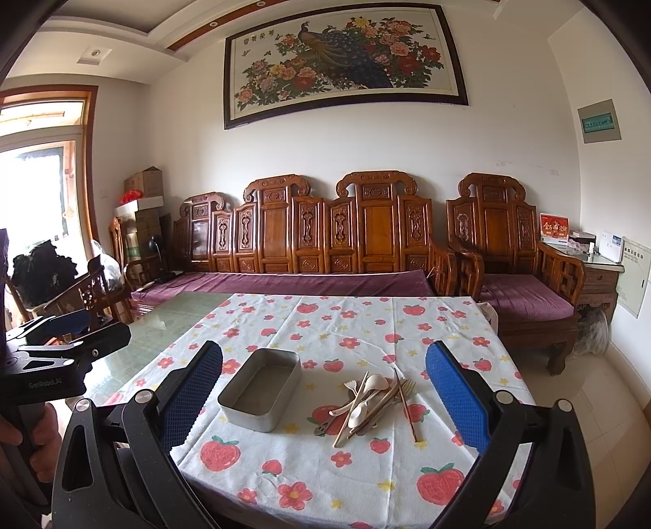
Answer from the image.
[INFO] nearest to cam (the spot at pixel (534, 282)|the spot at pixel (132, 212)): the spot at pixel (534, 282)
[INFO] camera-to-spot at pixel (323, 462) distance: 337 mm
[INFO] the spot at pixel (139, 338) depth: 727 mm
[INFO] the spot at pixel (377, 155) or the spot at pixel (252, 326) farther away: the spot at pixel (377, 155)
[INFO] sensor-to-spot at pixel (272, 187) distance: 1684 mm
